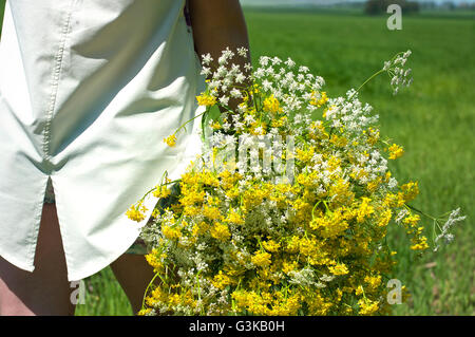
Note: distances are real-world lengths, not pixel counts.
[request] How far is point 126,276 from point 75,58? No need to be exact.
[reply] 1 foot
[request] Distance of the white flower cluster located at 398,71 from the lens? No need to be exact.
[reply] 4 feet
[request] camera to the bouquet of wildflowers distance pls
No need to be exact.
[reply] 4 feet
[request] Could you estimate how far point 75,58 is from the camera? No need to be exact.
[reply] 4 feet
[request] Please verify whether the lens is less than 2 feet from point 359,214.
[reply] No
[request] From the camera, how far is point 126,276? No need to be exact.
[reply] 5 feet
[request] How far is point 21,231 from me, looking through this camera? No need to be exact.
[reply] 4 feet
